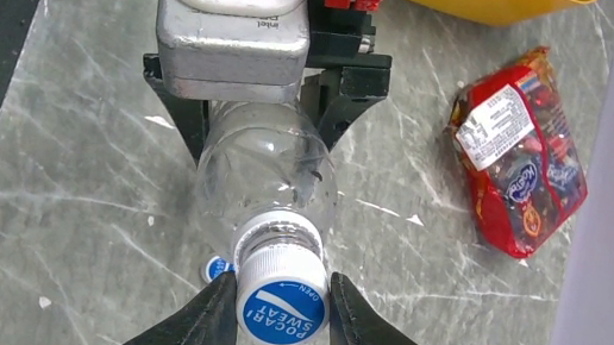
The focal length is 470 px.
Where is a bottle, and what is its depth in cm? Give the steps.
Location: (264, 187)
Edge pixels: (200, 224), (331, 224)
Size in the image = 331 - 200 = 131 px
Real size ≈ 5.1 cm
Depth = focal length * real size / size in the image = 470 * 5.1 / 131 = 18.3 cm
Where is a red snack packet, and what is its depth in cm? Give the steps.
Location: (508, 127)
Edge pixels: (493, 75), (542, 242)
Size in the image = sqrt((542 - 493)^2 + (242 - 75)^2) = 174 px
Real size ≈ 20.3 cm
Depth = focal length * real size / size in the image = 470 * 20.3 / 174 = 54.8 cm
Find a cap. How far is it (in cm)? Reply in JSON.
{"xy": [283, 306], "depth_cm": 13.3}
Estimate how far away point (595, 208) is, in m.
0.673
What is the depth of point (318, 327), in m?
0.137
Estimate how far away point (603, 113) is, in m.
0.695
